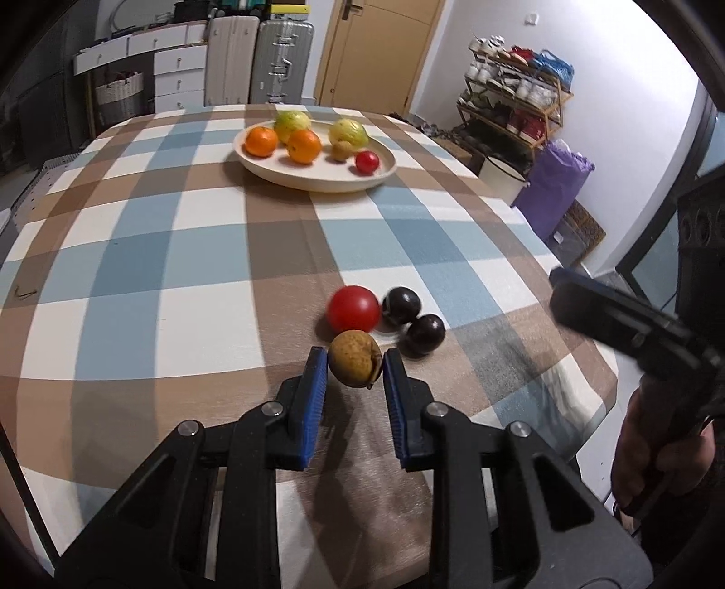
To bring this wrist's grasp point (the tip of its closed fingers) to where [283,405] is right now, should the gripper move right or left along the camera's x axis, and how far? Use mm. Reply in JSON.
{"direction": "left", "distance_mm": 23}

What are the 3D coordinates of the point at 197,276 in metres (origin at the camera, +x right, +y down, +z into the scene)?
(-0.124, -0.006, 0.192)

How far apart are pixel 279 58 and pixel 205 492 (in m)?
2.158

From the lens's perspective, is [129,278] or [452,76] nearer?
[129,278]

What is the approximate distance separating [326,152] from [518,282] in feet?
1.039

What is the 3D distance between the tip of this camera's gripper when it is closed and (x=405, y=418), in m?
0.058

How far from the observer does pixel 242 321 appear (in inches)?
6.99

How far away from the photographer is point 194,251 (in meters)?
0.206

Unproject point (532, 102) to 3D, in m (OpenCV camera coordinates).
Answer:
(1.029, -1.065, 1.127)

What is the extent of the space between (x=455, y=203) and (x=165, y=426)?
0.420 m

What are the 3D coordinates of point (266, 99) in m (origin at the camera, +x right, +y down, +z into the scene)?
(-0.660, -1.341, 1.633)

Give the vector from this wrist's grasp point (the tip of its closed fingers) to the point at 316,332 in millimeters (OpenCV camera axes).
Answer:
(-27, -1, 57)

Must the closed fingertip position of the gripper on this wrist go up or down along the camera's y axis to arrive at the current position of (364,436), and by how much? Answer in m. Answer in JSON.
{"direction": "down", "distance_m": 0.055}

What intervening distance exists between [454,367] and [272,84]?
6.962 ft

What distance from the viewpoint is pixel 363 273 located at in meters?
0.236

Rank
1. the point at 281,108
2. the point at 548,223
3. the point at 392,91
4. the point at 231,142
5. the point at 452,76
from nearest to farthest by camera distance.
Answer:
1. the point at 231,142
2. the point at 281,108
3. the point at 548,223
4. the point at 452,76
5. the point at 392,91

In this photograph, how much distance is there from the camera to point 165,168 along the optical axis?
0.283m

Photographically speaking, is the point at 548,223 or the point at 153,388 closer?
the point at 153,388

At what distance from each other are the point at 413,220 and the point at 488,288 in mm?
116

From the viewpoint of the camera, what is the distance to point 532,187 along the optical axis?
1.312 metres

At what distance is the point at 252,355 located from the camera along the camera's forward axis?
0.537ft

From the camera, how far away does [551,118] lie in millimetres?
1189

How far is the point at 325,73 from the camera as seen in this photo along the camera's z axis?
203.7cm

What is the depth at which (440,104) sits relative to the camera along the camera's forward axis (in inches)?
87.74

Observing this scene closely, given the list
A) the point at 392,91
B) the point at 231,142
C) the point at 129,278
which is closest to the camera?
the point at 129,278

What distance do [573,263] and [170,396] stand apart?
1.874 metres

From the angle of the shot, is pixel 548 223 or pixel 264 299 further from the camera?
pixel 548 223
